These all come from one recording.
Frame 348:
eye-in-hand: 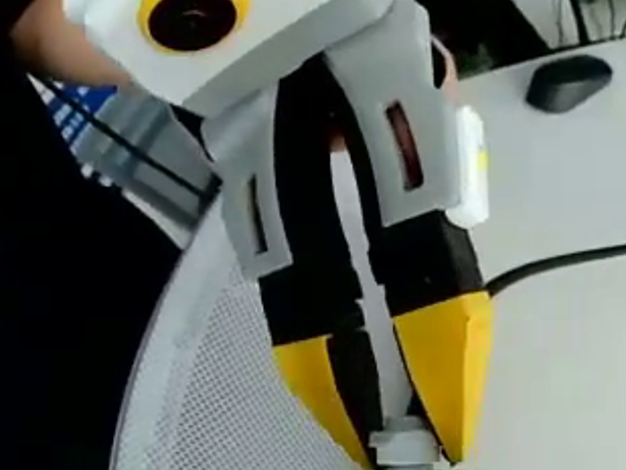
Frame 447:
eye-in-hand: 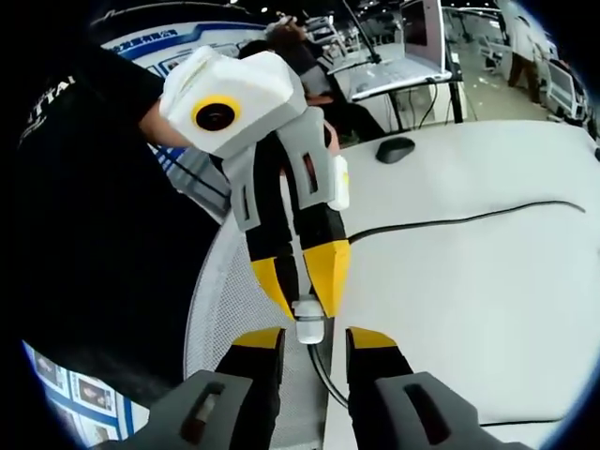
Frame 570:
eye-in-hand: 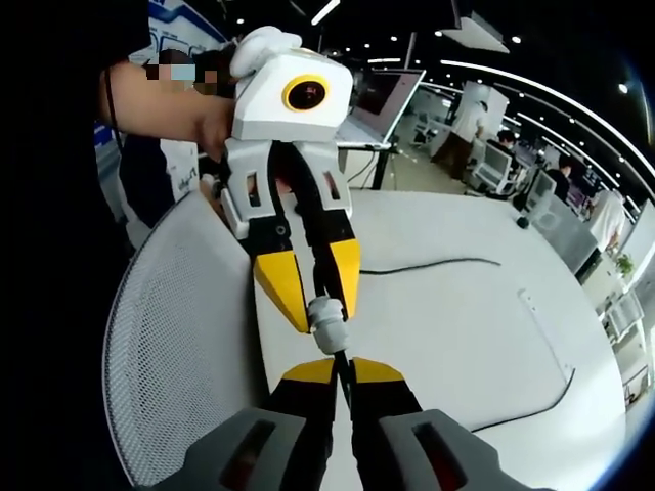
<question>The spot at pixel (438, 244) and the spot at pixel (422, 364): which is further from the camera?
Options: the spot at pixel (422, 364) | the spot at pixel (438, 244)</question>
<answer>the spot at pixel (438, 244)</answer>
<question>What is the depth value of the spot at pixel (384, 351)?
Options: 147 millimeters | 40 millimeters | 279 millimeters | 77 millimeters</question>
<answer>279 millimeters</answer>
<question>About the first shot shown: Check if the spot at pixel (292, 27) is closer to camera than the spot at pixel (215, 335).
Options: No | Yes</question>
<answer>Yes</answer>
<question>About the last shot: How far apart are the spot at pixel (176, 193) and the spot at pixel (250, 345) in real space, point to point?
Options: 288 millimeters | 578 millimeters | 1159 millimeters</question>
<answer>578 millimeters</answer>
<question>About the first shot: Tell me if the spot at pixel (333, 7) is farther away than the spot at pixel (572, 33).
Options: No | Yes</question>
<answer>No</answer>
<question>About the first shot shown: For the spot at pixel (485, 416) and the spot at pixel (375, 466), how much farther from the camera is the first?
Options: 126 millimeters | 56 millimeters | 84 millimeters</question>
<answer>126 millimeters</answer>
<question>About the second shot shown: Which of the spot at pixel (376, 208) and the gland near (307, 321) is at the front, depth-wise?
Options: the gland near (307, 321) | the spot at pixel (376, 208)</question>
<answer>the gland near (307, 321)</answer>
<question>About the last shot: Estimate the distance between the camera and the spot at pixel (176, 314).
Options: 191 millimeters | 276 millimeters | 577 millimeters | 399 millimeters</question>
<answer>191 millimeters</answer>
